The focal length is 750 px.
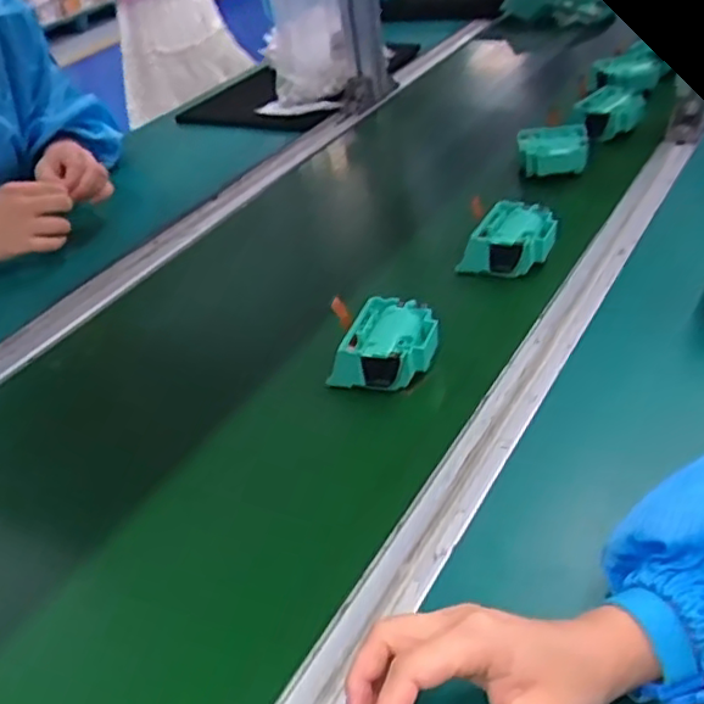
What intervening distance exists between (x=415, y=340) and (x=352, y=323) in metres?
0.05

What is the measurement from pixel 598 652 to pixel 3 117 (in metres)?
0.88

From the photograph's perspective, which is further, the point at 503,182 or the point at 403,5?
the point at 403,5

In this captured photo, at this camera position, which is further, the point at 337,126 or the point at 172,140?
the point at 172,140

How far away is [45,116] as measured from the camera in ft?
3.22

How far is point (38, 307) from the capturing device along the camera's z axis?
81.4 cm

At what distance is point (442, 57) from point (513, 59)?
112 mm

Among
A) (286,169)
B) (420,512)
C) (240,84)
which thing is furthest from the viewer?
(240,84)

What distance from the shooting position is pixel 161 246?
82.0cm

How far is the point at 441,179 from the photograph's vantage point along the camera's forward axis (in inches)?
34.48

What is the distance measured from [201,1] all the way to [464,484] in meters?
2.36

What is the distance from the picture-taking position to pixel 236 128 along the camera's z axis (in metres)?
1.07

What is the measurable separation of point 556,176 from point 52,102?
64.6cm

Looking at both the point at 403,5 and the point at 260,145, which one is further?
the point at 403,5

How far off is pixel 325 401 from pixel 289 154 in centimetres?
48.2

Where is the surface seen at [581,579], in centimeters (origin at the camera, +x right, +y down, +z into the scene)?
(14.1, 13.9, 46.0)

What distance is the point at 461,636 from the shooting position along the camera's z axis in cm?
32.2

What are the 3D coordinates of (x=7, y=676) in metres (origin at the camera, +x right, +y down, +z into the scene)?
(-0.347, 0.328, 0.757)

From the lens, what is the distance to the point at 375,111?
105.8cm

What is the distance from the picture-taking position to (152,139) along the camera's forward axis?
3.847 ft

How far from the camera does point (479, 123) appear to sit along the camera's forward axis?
100.0 centimetres

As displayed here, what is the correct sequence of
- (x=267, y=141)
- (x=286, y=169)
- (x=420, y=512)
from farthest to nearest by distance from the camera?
(x=267, y=141) → (x=286, y=169) → (x=420, y=512)

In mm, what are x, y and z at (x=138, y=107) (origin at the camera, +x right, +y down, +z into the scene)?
(-759, -867, 2664)
